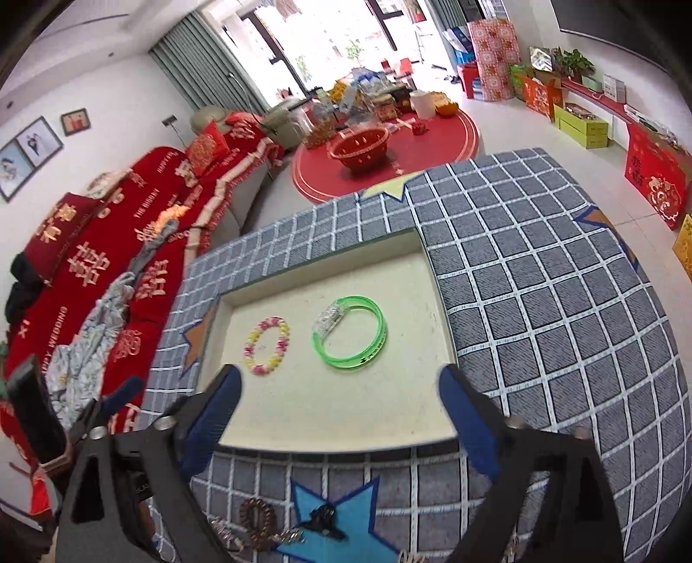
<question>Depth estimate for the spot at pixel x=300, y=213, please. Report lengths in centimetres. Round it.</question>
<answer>Approx. 46cm</answer>
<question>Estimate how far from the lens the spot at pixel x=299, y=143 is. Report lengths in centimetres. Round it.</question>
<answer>Approx. 218cm</answer>
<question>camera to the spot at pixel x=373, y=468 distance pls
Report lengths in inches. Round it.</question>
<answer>Approx. 7in</answer>
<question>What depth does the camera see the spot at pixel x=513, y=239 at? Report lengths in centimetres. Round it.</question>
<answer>Approx. 24cm</answer>
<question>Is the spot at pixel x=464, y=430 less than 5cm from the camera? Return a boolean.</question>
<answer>False</answer>
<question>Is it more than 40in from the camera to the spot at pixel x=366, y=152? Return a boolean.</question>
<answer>False</answer>
